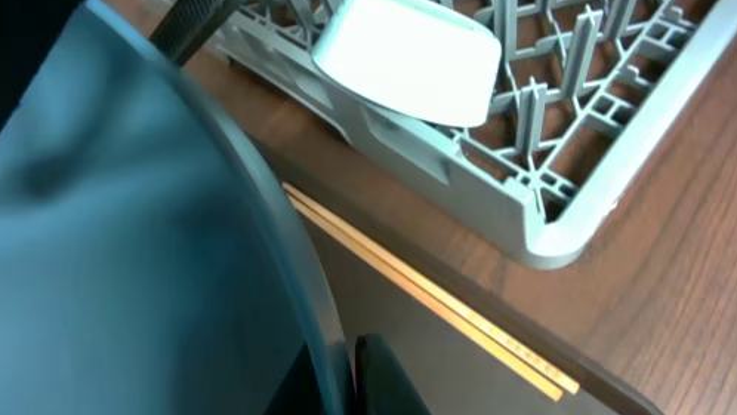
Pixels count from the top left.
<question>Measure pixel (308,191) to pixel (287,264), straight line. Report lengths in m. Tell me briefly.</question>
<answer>The vector from pixel (308,191) to pixel (287,264) has a length of 0.293 m.</answer>
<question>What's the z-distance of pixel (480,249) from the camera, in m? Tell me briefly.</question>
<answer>The camera sees pixel (480,249) at a depth of 0.326 m.</answer>
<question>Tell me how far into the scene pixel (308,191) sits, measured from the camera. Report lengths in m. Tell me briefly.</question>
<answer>Pixel (308,191) is at a depth of 0.365 m.</answer>
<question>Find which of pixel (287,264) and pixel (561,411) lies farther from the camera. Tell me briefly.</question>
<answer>Depth comparison of pixel (287,264) and pixel (561,411): the farther is pixel (561,411).</answer>
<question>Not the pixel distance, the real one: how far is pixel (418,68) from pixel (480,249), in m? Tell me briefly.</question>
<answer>In the real scene, pixel (418,68) and pixel (480,249) are separated by 0.133 m, point to point.</answer>
